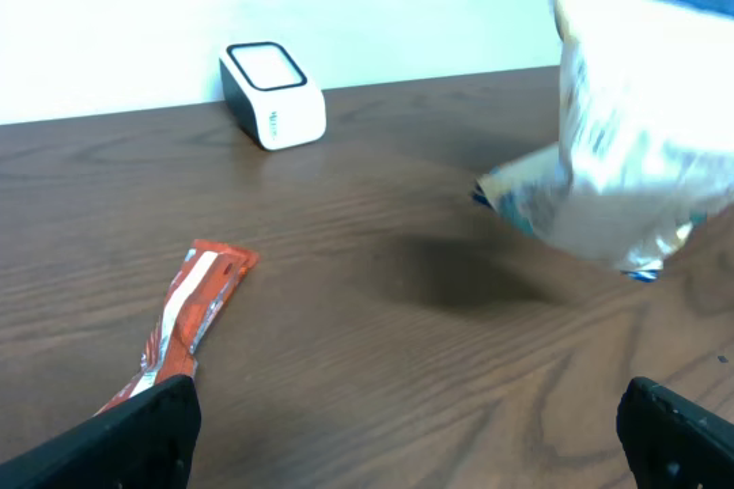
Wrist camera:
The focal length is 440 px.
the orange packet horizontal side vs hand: left
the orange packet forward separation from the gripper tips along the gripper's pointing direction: 24.1 cm
